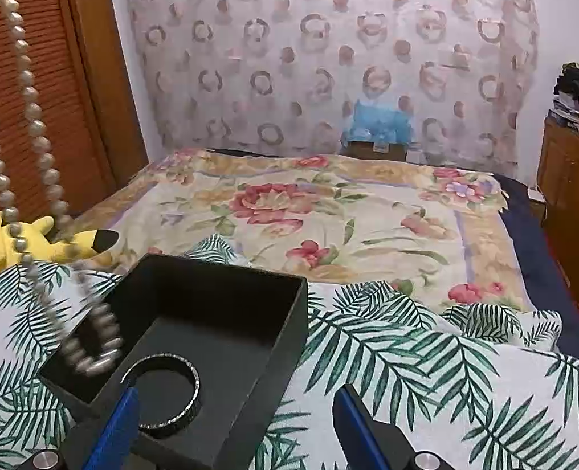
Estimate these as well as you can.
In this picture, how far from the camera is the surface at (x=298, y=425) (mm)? 187
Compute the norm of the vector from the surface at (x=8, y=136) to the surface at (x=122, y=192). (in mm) 476
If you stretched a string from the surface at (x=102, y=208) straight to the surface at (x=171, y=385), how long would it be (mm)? 1008
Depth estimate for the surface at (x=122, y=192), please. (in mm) 1171
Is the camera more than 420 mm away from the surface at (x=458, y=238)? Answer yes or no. Yes.
